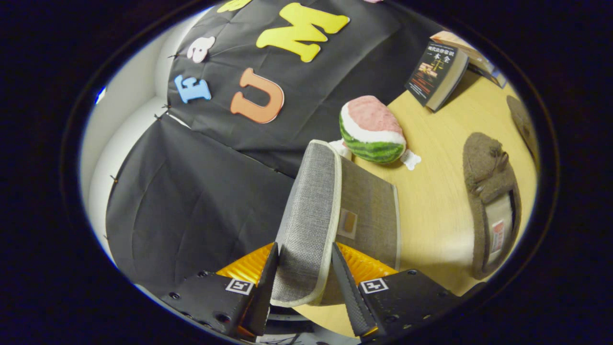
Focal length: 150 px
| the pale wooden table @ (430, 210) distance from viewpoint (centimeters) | 20.1 |
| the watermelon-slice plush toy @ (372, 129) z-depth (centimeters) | 29.8 |
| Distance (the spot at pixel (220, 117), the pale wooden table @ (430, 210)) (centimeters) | 116.7 |
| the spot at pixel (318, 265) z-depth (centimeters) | 11.7 |
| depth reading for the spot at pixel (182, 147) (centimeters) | 85.5 |
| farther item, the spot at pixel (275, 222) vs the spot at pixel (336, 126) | spot at pixel (275, 222) |
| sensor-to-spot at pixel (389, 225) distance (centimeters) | 22.6 |
